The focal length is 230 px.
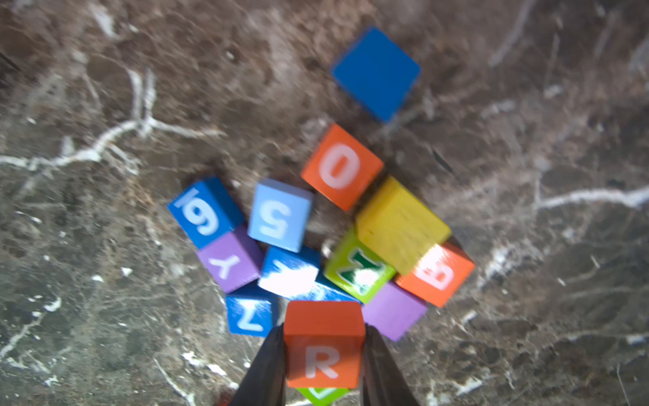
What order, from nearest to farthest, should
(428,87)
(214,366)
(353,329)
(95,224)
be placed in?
(353,329) < (428,87) < (95,224) < (214,366)

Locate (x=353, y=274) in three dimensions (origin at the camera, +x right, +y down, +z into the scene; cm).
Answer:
(1.8, 3.4, 12.3)

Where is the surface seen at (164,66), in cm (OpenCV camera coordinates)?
(-8.5, -7.2, 12.4)

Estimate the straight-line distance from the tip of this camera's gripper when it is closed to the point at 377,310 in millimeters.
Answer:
49

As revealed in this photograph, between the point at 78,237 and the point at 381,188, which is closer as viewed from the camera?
the point at 381,188

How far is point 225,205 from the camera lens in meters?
0.132

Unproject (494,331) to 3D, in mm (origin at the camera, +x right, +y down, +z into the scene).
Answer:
(111, 74, 146)

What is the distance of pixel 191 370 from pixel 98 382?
101 millimetres

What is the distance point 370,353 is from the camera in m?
0.075

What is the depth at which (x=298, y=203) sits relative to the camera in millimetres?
121

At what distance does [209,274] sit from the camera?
161mm

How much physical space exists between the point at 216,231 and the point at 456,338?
16.6 cm

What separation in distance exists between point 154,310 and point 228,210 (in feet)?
0.373

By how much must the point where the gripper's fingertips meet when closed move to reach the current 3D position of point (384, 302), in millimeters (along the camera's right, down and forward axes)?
(36, 0, 34)

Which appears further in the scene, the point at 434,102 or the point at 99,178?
the point at 99,178

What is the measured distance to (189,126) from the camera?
0.132m

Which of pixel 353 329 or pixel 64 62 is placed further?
pixel 64 62

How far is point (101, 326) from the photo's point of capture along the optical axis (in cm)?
18.8

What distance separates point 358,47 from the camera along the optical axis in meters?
0.102

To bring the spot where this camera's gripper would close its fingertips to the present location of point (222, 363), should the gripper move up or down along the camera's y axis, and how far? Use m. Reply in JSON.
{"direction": "down", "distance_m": 0.067}

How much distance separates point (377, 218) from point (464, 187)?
0.186 feet

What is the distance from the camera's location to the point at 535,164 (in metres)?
0.116

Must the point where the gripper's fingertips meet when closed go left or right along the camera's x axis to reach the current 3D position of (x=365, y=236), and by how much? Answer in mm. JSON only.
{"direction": "right", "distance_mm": 20}

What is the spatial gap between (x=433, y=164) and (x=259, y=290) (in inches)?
4.93

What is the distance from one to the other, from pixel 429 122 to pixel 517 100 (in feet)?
0.134

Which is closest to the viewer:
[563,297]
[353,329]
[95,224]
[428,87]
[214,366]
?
[353,329]

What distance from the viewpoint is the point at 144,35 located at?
0.394 ft
